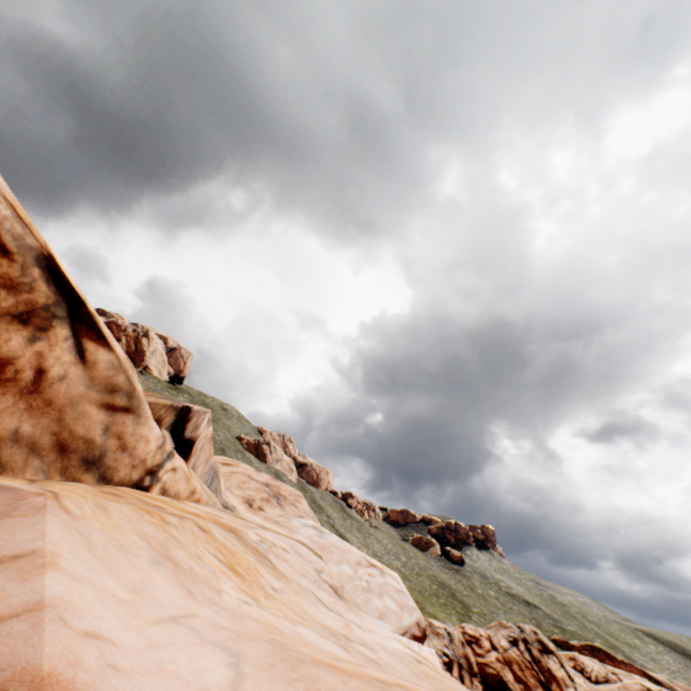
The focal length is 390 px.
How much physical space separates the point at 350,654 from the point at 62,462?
17.0 feet

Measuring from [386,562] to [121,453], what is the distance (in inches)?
2916

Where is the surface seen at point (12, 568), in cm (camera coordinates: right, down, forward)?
(-231, 156, 261)

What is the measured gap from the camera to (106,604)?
2.89 m

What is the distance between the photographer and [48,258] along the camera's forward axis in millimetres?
6419

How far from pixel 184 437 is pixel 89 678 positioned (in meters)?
10.9

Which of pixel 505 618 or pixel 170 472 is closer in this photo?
pixel 170 472

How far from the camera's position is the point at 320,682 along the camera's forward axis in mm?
2867

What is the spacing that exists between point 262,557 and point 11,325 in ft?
17.8

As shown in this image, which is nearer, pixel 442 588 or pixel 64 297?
pixel 64 297

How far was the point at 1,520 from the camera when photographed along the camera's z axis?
3.37 m

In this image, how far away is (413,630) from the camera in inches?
692

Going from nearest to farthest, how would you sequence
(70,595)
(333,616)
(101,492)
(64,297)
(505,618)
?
(70,595) < (101,492) < (333,616) < (64,297) < (505,618)

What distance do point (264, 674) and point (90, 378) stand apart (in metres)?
5.86

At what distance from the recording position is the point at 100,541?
3.91m

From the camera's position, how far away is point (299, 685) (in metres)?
2.75

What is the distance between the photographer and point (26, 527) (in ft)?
10.6

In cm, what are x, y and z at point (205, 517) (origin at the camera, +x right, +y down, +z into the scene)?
(-262, 324, 712)

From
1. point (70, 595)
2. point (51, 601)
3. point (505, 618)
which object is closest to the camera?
point (51, 601)

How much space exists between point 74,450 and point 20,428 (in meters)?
0.89

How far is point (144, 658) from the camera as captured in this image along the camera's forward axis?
2522 mm

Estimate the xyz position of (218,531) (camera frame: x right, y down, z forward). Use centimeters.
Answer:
(-216, 319, 649)

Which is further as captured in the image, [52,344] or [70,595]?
[52,344]
